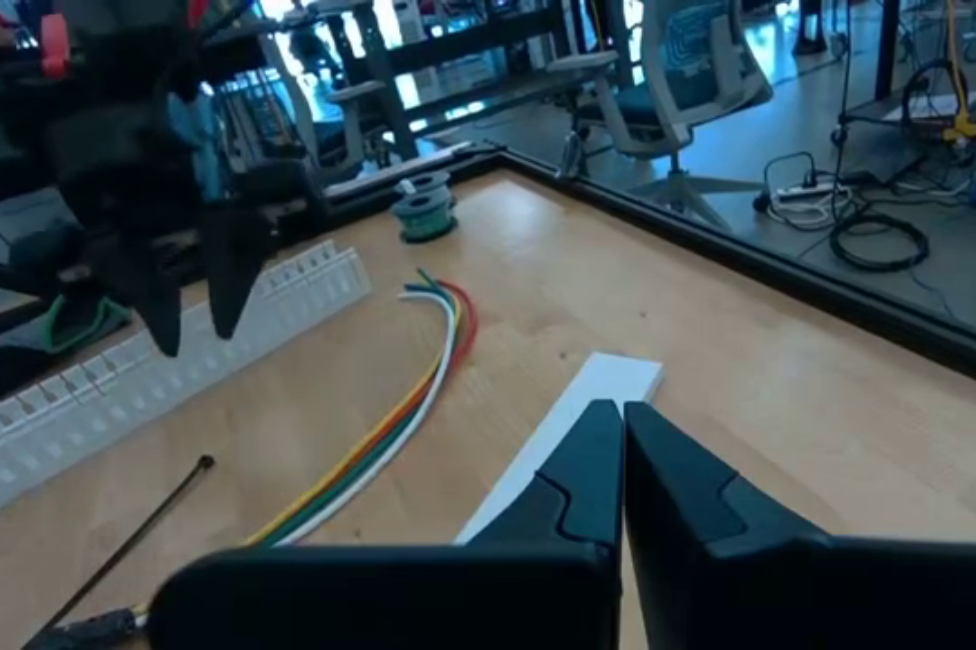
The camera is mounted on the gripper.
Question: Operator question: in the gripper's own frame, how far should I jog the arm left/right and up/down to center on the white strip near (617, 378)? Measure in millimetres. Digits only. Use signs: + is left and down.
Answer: -27, 108

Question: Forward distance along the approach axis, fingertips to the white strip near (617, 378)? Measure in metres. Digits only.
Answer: 0.246

